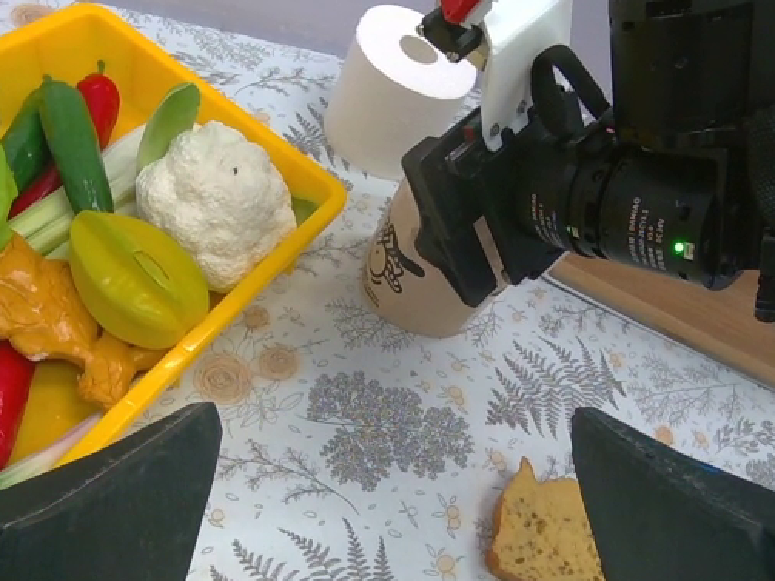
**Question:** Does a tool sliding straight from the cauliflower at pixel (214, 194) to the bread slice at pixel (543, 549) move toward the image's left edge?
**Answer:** No.

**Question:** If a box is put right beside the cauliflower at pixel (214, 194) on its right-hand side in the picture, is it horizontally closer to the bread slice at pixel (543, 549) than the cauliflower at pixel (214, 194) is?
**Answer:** Yes.

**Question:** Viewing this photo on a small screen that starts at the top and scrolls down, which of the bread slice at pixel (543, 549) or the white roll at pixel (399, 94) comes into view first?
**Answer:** The white roll.

